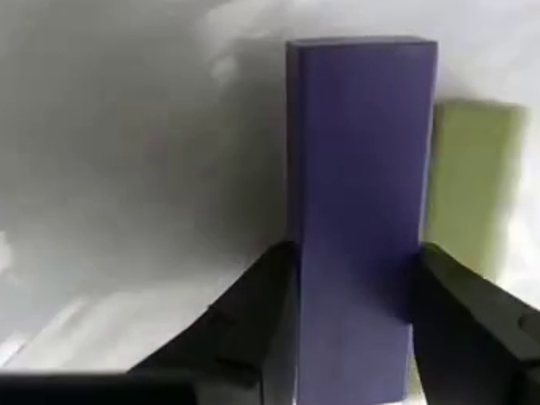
The purple block at pixel (362, 170) has a depth from the camera of 91 millimetres.
By my estimate, the spot at pixel (277, 133) is 110 millimetres from the camera.
Of the pair the olive block at pixel (479, 170) and the spot at pixel (10, 37), the one farther out is the olive block at pixel (479, 170).
The camera is separated from the spot at pixel (207, 148) by 105 millimetres.
The distance from the spot at pixel (207, 148) to the purple block at pixel (362, 170) is 33 millimetres.
Relative to the camera, the spot at pixel (63, 100) sits at a depth of 93 millimetres.
